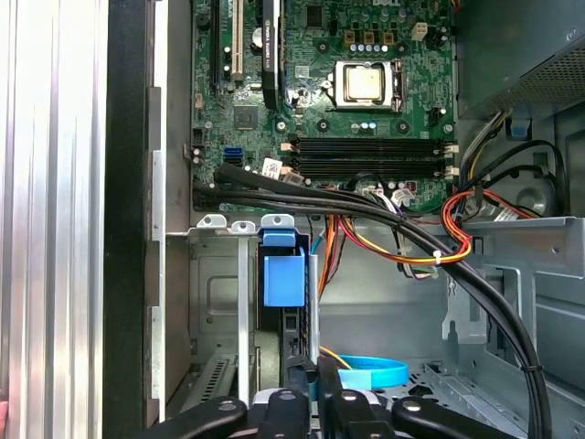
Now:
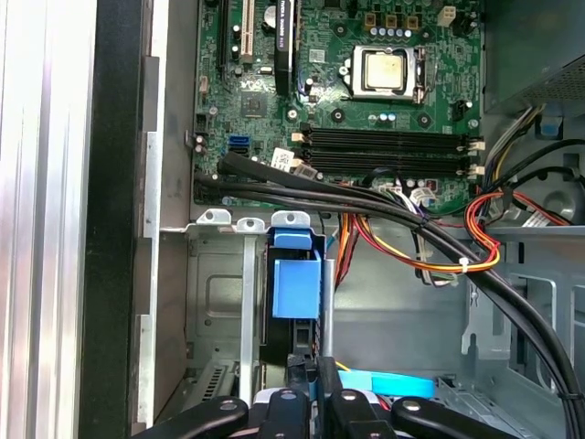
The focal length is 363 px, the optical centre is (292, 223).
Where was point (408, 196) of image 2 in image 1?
[389, 197]
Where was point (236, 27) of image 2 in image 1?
[227, 49]
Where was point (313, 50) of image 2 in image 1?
[299, 67]
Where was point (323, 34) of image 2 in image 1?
[307, 51]
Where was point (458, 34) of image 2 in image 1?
[431, 47]
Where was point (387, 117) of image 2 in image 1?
[368, 125]
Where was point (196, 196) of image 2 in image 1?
[195, 203]
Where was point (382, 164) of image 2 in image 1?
[365, 168]
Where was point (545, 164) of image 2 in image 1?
[516, 163]
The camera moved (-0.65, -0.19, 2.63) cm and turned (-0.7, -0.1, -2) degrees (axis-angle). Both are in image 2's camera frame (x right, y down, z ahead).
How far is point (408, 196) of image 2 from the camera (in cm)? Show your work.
Same point in image 1: (389, 197)
Lens distortion: small
Without the rotation = (389, 197) rotated by (0.7, 0.1, 2) degrees = (391, 196)
Shift in x = 391 − 408 = -17 px
Pixels from centre = 391 − 292 = 99 px
Depth = (focal length × move right − pixels from centre × move ahead) ÷ shift = (363 × (-0.65) − 99 × 2.63) ÷ (-17) = (-235.95 − 260.37) ÷ (-17) = -496.32 ÷ (-17) = 29.2 cm
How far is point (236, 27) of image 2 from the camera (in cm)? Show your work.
Same point in image 1: (227, 49)
Lens distortion: small
Without the rotation = (227, 49) rotated by (0.7, 0.1, 2) degrees = (233, 41)
Shift in y = 41 − 27 = 14 px
Pixels from centre = 41 − 223 = -182 px
Depth = (focal length × move down − pixels from centre × move ahead) ÷ shift = (363 × (-0.19) − (-182) × 2.63) ÷ 14 = (-68.97 − (-478.66)) ÷ 14 = 409.69 ÷ 14 = 29.3 cm
